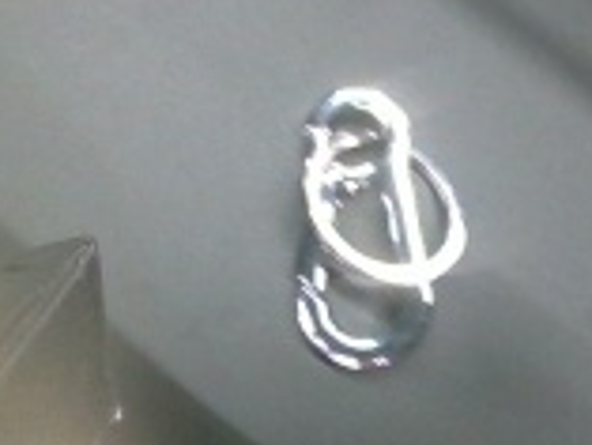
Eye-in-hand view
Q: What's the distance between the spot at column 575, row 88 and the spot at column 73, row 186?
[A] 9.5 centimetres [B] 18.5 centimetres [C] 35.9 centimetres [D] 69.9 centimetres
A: A
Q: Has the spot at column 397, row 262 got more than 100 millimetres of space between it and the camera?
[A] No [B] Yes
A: B
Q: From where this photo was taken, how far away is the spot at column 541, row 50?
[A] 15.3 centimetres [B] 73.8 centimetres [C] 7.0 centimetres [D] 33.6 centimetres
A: A
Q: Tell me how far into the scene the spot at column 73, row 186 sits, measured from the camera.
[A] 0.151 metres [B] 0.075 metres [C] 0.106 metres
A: A
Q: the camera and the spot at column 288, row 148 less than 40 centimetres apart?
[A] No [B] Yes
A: B
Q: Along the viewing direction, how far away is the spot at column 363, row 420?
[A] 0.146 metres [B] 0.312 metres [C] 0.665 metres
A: A
